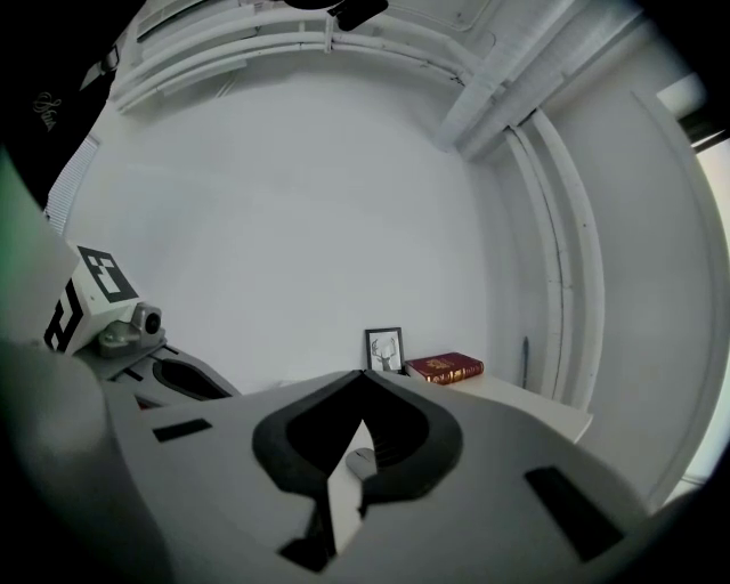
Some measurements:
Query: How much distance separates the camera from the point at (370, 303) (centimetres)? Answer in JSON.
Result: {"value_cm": 68.8}
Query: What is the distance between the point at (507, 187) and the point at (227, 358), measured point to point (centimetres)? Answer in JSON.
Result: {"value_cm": 177.7}
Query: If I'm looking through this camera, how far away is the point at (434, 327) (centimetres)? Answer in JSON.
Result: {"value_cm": 72.0}
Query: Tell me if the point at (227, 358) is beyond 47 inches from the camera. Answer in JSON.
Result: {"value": false}
